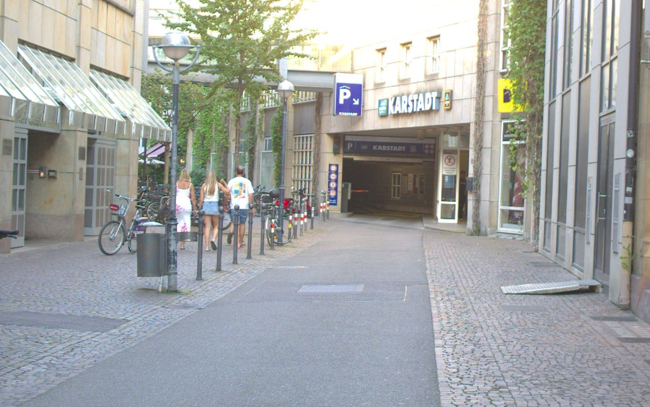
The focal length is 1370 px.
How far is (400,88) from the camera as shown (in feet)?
154

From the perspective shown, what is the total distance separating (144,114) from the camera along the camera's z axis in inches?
1180

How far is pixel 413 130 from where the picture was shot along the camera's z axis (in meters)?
49.7

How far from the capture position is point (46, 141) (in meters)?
29.3

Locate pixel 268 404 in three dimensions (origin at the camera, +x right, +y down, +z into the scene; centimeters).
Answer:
(-37, 133, 912)

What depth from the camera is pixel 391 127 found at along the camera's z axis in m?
48.0

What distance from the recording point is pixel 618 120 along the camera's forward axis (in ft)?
60.9

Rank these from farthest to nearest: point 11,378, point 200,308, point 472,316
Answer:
point 200,308 > point 472,316 > point 11,378

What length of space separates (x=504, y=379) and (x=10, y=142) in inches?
602

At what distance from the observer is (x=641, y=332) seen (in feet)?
45.8

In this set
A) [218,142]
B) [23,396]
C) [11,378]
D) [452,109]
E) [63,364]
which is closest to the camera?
[23,396]

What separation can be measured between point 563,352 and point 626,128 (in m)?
5.67

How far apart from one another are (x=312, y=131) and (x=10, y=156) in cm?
3425

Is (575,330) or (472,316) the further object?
(472,316)

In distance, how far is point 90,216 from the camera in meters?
29.5

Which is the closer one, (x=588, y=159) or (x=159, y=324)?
(x=159, y=324)

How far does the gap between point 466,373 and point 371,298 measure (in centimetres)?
659

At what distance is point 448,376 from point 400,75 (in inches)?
1453

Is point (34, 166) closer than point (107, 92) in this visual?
Yes

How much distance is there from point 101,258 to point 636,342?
522 inches

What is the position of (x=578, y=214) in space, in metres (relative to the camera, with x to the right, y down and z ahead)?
(4.25, 0.17, 22.97)

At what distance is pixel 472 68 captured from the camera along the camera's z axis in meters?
40.9

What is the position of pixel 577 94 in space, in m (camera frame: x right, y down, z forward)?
(4.62, -1.98, 25.10)
